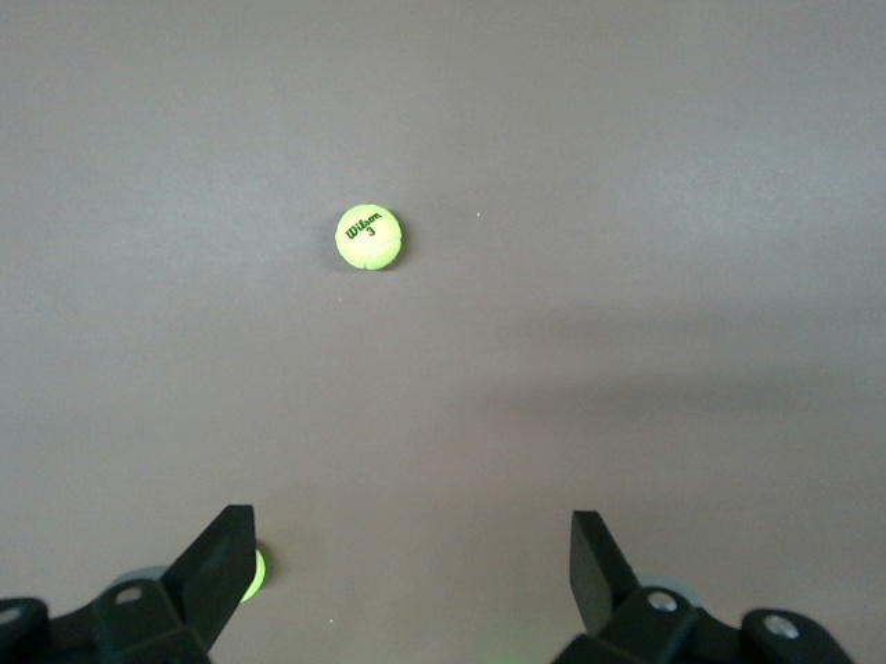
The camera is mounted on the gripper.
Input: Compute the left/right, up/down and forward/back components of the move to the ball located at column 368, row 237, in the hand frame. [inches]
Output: Left by 2.7 inches, then up by 5.1 inches, then forward by 15.5 inches
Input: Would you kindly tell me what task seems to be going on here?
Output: Picking up tennis balls
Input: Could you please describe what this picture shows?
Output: Two black gripper fingers reach in from the bottom of the view over a plain grey surface, with a yellow-green Wilson tennis ball in the open and another yellow-green object partly hidden behind the left finger.
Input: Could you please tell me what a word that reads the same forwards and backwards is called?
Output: A palindrome
